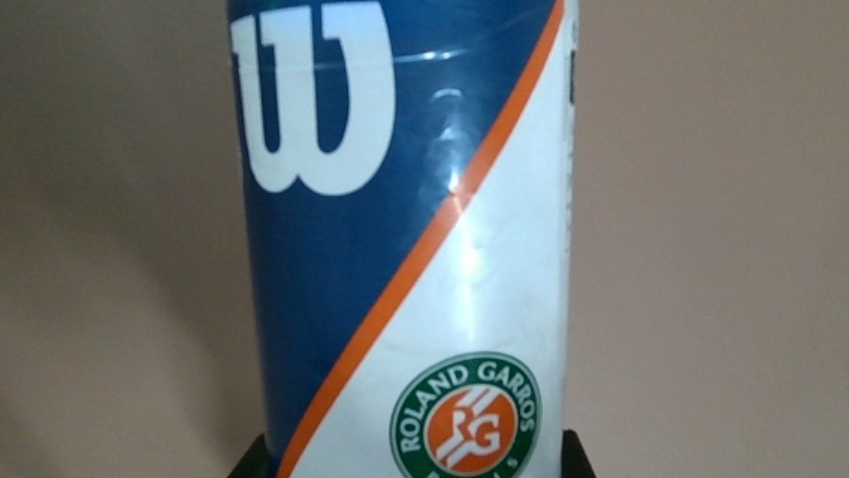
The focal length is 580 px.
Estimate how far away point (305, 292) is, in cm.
10.6
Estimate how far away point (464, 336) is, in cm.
10.4
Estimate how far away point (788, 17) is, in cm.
27.6
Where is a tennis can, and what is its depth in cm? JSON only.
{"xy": [408, 179], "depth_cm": 9.7}
